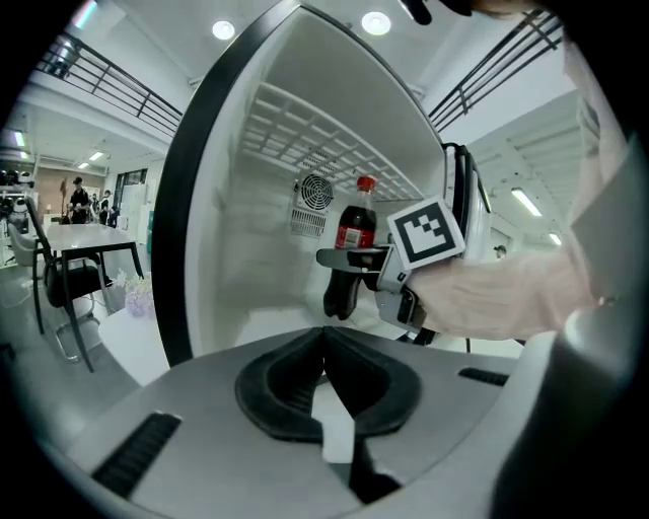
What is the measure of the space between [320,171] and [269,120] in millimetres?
158

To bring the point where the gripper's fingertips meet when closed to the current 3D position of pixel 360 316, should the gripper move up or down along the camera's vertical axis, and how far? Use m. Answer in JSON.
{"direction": "down", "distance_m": 0.083}

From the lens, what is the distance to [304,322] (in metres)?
0.254

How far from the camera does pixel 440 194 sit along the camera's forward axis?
0.267 m

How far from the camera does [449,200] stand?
0.264m

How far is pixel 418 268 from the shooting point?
15.5 centimetres

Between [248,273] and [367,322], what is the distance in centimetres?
26.1

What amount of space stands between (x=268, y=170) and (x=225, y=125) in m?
0.225

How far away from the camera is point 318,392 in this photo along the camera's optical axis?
0.166m

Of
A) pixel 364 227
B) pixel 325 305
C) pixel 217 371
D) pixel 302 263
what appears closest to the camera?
pixel 217 371

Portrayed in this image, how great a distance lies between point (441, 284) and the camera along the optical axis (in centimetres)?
14.0

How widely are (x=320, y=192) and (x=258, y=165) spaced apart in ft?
0.471

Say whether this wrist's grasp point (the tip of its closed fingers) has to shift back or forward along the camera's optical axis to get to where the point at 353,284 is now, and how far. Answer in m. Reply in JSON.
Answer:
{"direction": "forward", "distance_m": 0.118}

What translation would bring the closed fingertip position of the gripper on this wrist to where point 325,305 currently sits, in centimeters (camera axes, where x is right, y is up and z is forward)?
(-0.5, -3.5, 14.4)

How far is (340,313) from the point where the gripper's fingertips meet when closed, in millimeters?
140

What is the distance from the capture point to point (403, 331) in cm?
28.2

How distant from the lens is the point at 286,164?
0.921 ft

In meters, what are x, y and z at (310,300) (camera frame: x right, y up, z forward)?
(-0.030, -0.113, 0.359)

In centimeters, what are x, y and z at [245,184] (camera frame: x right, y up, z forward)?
(-14.3, 12.8, 25.1)

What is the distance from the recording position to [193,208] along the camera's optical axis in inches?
2.67

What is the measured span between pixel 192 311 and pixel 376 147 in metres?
0.412

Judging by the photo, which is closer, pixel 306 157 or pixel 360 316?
pixel 306 157

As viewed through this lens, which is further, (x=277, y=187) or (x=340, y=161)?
(x=277, y=187)

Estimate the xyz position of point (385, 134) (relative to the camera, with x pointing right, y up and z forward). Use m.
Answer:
(0.126, 0.242, 0.248)

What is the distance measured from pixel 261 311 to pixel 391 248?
9.73 inches

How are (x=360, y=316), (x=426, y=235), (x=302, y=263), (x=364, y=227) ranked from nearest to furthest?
(x=426, y=235), (x=364, y=227), (x=360, y=316), (x=302, y=263)
